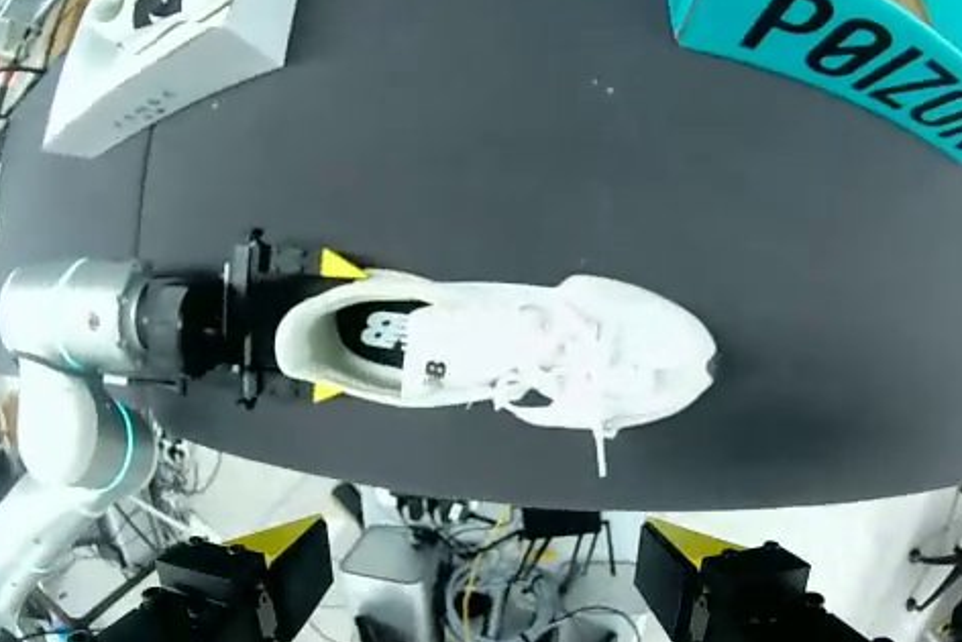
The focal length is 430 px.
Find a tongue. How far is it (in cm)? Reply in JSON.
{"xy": [457, 345], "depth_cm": 21.8}
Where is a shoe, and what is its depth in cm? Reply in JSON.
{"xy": [598, 355], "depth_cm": 23.7}
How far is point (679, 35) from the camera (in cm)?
24.7
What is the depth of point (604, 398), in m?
0.25
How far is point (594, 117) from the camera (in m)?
0.29
